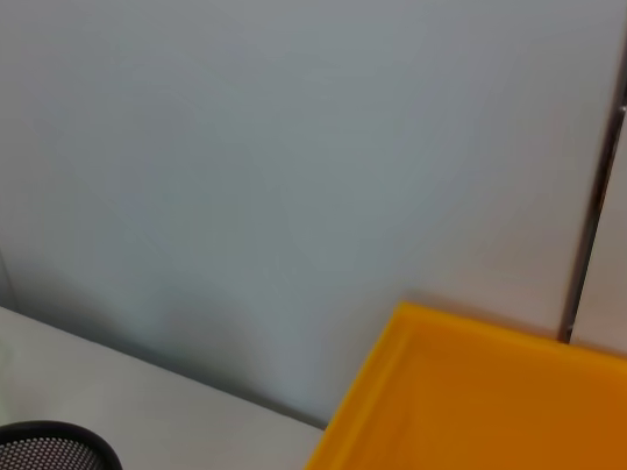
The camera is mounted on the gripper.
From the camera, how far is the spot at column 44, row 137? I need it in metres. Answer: 0.43 m.
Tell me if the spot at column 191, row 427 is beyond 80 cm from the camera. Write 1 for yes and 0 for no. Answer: 0
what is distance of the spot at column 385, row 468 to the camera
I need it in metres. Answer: 0.32 m.
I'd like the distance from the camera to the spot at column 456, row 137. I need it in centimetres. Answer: 30 cm.
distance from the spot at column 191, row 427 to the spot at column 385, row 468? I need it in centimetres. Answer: 14 cm.
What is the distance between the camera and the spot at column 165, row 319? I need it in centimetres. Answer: 46 cm.
